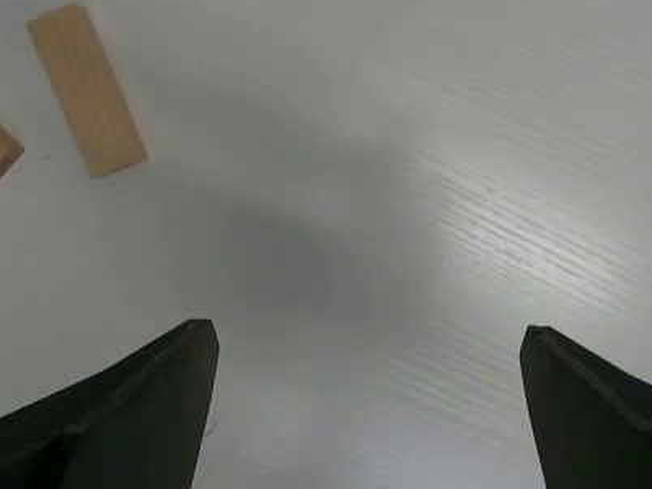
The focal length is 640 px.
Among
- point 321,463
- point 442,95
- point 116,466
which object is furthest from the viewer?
point 321,463

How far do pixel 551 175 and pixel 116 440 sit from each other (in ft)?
0.83

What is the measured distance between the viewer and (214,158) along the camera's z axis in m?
0.31

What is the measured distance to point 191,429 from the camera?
0.444 feet

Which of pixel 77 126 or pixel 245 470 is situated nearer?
pixel 77 126

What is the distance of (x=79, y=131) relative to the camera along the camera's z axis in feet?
1.00

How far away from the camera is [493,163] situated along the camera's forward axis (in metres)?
0.30

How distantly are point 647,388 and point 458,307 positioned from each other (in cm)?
21.0

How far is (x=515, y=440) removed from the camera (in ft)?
1.03

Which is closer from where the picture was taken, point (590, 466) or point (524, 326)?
point (590, 466)

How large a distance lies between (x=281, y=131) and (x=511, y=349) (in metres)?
0.15

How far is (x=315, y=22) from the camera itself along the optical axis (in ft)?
0.98

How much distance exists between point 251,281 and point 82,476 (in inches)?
9.03

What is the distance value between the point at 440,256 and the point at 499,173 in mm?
48

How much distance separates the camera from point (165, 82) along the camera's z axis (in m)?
0.31

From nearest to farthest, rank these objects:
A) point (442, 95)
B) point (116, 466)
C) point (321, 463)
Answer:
point (116, 466), point (442, 95), point (321, 463)

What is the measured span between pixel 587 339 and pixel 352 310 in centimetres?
11.6

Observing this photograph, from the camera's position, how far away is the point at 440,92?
29.8cm

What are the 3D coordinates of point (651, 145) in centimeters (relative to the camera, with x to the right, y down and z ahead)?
(15.4, -4.7, 29.2)

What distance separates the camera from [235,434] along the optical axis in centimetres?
32.4

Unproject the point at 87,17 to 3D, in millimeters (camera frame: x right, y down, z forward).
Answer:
(-110, -105, 305)

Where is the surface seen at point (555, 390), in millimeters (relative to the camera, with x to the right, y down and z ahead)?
(44, 28, 119)

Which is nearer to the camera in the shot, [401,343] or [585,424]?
[585,424]
